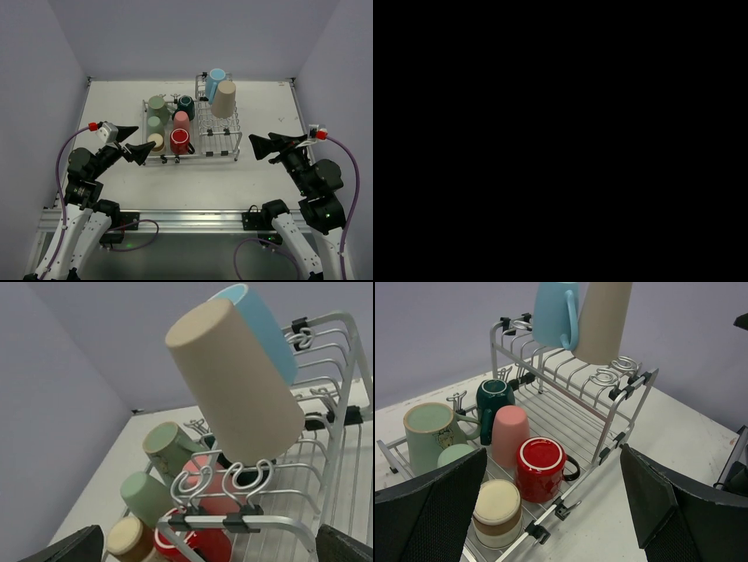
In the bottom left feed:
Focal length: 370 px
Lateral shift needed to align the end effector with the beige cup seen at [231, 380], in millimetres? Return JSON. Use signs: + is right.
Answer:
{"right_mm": 17}
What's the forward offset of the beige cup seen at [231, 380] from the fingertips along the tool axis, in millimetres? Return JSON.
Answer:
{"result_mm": 153}
